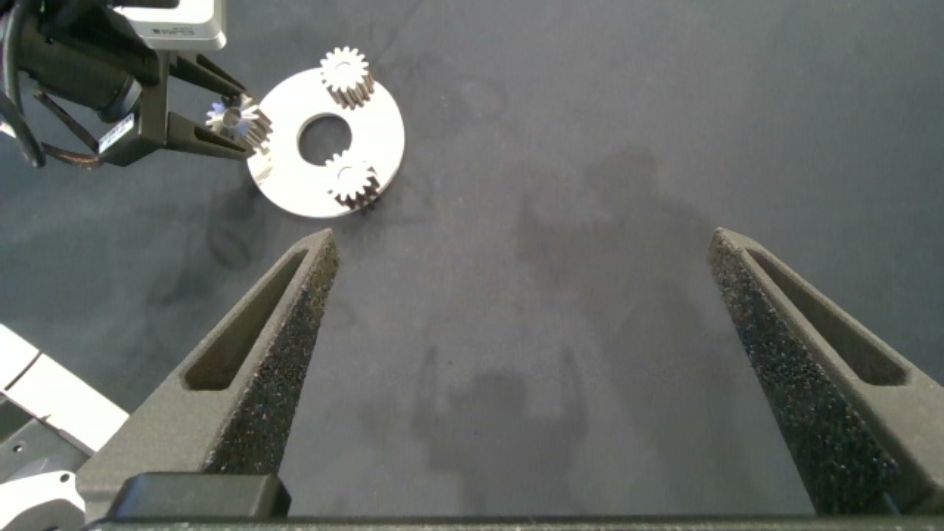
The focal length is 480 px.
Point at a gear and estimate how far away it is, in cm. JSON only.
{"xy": [345, 75], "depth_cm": 39.2}
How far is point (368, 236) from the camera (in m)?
0.403
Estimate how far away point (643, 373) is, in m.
0.373
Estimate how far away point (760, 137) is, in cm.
40.5
